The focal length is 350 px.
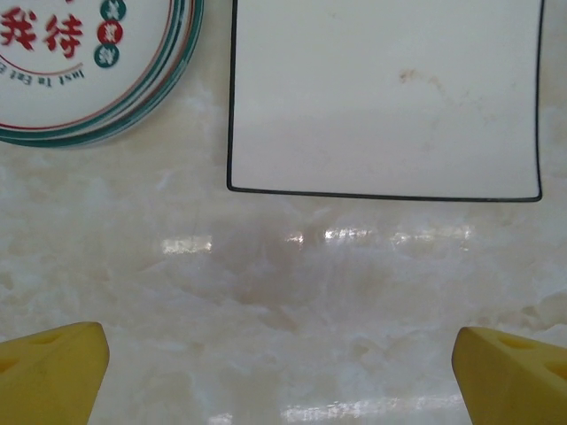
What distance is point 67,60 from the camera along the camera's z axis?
0.724ft

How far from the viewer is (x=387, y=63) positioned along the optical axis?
256 millimetres

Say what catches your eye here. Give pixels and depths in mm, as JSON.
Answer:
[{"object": "flat plate", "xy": [386, 98], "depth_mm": 256}]

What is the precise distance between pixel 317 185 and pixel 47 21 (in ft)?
0.679

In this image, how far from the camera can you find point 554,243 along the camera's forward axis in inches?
10.32

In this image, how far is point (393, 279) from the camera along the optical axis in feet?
0.851

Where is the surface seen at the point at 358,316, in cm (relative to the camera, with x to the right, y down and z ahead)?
(6.0, 7.5, 25.9)

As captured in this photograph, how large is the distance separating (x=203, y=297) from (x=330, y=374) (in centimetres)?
11.2

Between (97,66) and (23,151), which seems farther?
(23,151)

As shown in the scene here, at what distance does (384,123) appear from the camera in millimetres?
257

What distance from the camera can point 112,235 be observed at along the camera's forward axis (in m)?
0.253

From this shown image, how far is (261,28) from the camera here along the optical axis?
0.829 ft

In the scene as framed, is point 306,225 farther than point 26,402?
Yes

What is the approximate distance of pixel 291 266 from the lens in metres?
0.257

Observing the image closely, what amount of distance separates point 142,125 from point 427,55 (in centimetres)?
21.6

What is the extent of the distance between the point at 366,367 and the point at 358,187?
13.5 centimetres

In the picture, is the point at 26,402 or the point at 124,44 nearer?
the point at 26,402

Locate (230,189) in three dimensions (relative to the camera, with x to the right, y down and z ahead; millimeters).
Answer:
(-33, -19, 245)
